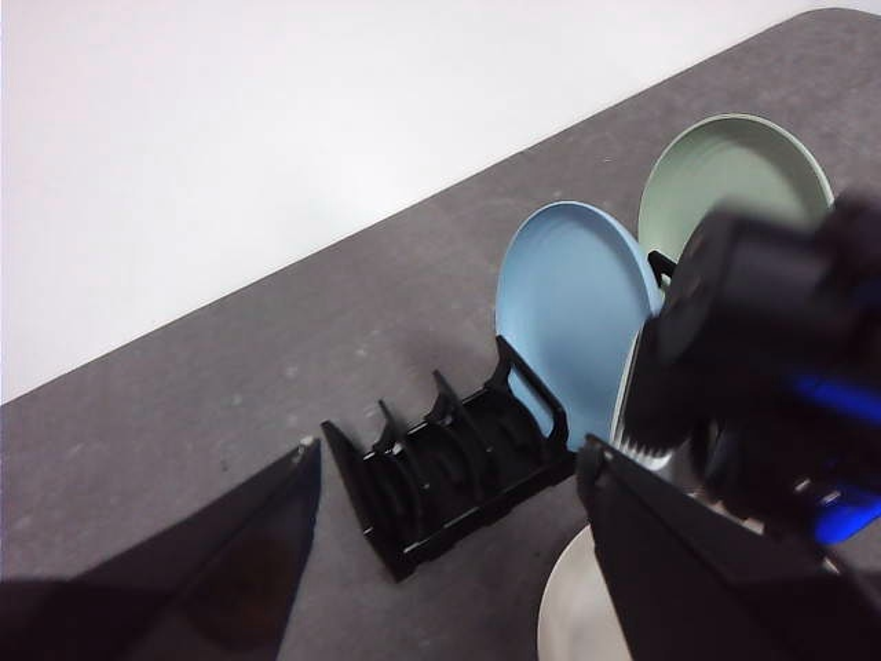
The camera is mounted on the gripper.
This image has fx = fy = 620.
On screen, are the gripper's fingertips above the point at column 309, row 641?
Yes.
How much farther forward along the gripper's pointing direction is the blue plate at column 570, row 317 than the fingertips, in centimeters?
39.0
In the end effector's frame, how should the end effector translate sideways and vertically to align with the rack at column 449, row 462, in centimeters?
0.2 left, 22.7 down
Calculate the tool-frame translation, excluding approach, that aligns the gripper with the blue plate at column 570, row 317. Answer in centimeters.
10.2 right, 10.4 down
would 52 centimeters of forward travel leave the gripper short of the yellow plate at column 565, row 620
No.
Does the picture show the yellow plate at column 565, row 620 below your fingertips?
Yes.
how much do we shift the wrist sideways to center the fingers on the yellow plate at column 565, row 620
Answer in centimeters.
8.0 right
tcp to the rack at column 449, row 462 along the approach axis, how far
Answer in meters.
0.359
